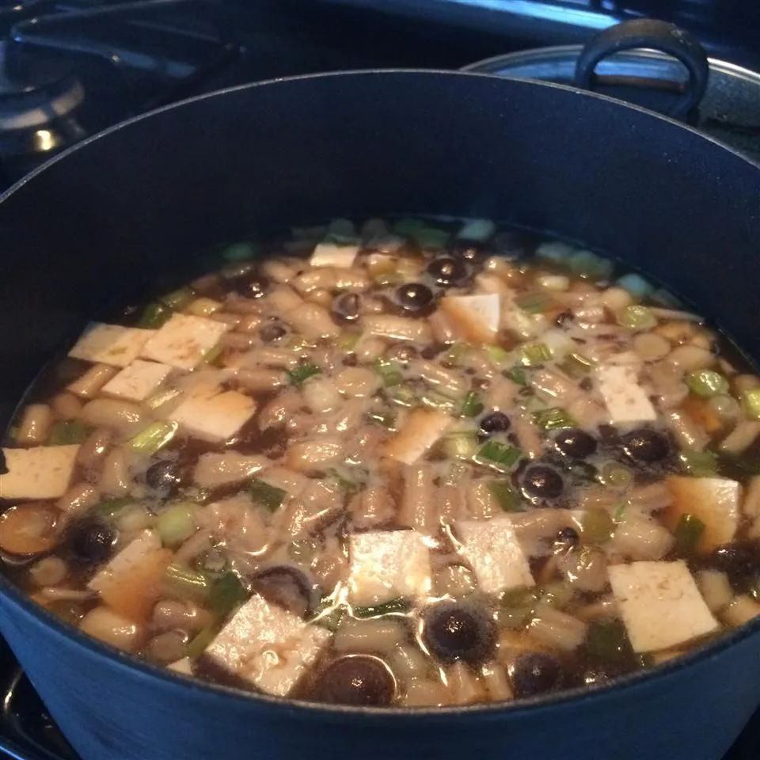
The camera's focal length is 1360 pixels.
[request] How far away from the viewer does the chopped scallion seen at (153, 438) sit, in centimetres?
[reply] Approximately 38.5 centimetres.
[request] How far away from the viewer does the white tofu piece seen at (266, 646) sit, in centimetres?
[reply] Approximately 33.3 centimetres.
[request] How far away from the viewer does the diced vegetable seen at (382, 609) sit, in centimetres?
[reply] Approximately 34.1 centimetres.
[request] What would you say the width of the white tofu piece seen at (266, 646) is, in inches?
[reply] About 0.9 inches.
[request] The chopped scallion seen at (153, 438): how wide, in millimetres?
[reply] Around 7 millimetres across.
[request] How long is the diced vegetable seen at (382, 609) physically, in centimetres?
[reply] I'd put the diced vegetable seen at (382, 609) at 1.4 centimetres.
